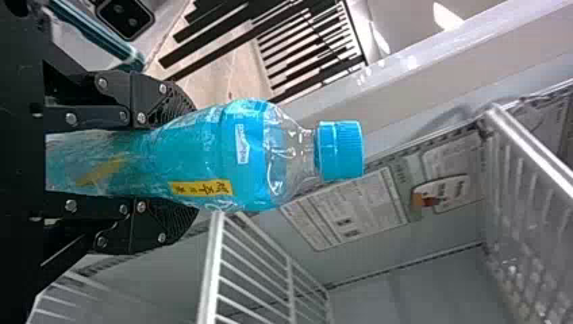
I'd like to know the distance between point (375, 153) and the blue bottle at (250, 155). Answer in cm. 23 cm
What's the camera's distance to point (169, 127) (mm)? 125 mm
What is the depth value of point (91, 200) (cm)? 11 cm
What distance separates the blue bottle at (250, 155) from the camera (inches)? 4 in
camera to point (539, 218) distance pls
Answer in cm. 25 cm
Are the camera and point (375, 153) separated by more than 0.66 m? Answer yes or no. no
